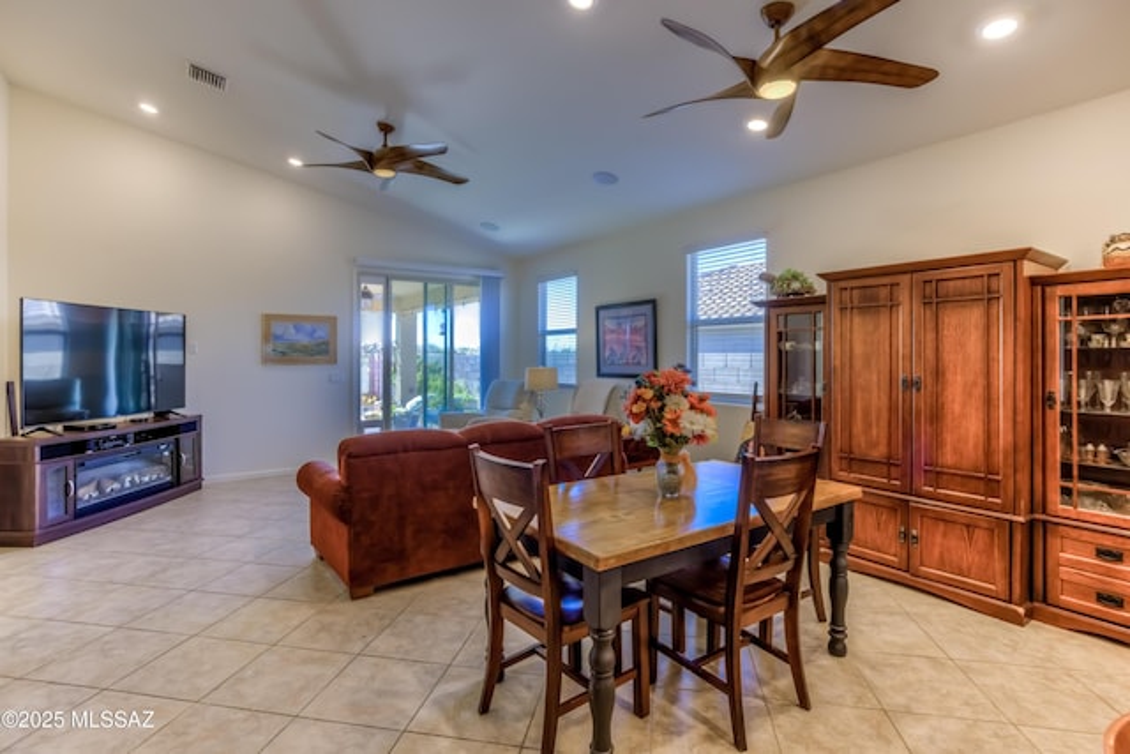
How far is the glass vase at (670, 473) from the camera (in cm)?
220.9
